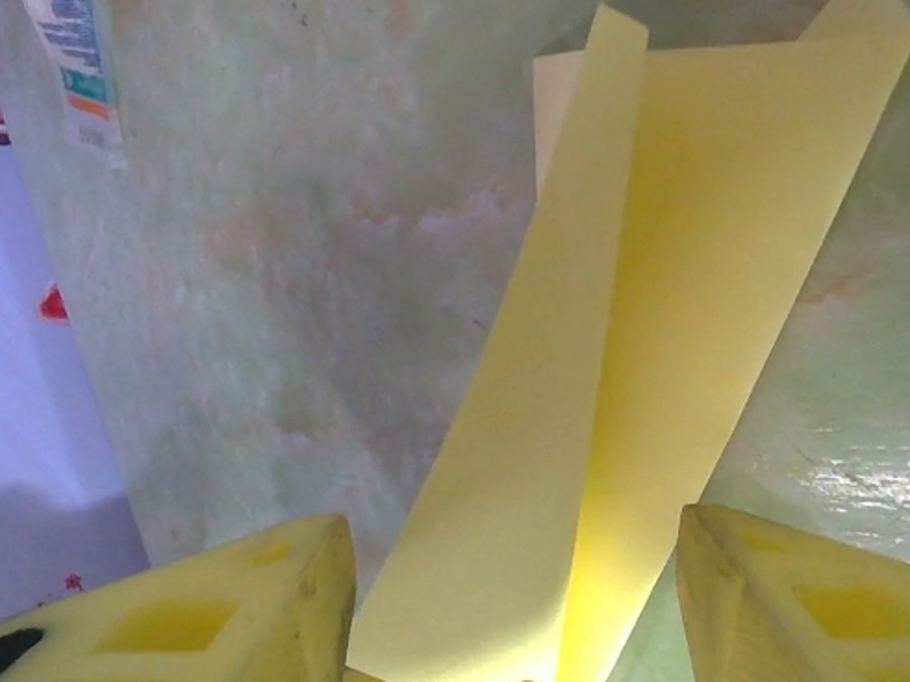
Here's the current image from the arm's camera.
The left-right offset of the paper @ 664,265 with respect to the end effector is 3 cm right.
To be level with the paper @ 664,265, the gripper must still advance 6 cm.
